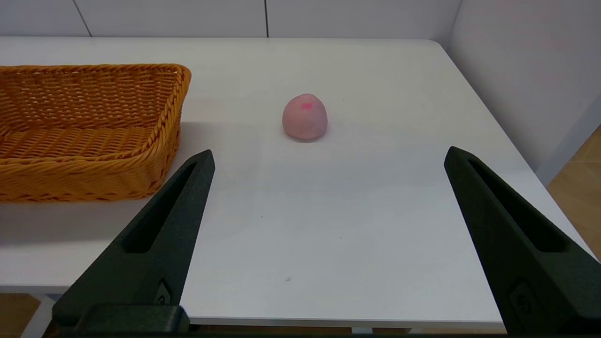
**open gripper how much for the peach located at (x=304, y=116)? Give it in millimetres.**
About 58 millimetres.

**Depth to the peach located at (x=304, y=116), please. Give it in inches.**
About 14.7 inches.

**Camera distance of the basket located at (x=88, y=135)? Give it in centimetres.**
About 39.7 centimetres.

